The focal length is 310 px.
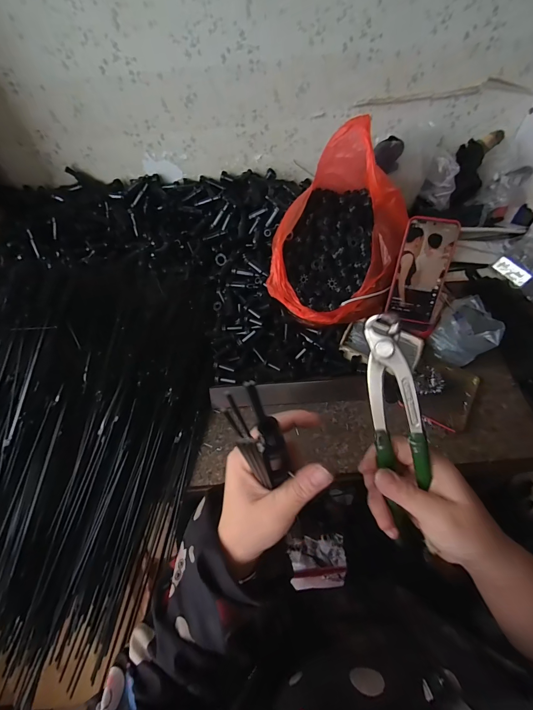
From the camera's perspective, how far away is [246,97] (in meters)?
0.626

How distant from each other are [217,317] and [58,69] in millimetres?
532

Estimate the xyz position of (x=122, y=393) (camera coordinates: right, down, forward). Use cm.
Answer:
(-23.1, 6.1, 50.2)

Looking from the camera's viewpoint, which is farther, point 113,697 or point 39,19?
point 39,19

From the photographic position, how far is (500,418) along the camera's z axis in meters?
0.490

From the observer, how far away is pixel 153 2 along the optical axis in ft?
1.702

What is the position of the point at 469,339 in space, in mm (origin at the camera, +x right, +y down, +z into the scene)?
(339, -26, 525)

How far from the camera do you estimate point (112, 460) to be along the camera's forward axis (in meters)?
0.454

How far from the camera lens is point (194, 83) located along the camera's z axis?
0.604 m

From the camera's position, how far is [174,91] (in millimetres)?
611

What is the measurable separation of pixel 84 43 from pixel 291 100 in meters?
0.381

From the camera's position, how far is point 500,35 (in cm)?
57.9

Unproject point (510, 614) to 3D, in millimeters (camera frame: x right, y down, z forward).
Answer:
(193, 205, 248)

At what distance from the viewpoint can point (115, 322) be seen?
565 mm

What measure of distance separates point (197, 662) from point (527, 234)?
3.127 ft

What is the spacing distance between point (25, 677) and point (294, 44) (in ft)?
3.241

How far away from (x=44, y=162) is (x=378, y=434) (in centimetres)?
88.1

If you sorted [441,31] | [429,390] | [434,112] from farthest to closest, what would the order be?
1. [434,112]
2. [441,31]
3. [429,390]

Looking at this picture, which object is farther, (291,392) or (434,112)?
(434,112)

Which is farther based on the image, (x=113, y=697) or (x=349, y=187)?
(x=349, y=187)

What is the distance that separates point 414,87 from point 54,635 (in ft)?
3.443

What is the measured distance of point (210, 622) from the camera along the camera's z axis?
0.235 metres

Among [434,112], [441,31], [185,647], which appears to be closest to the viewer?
[185,647]
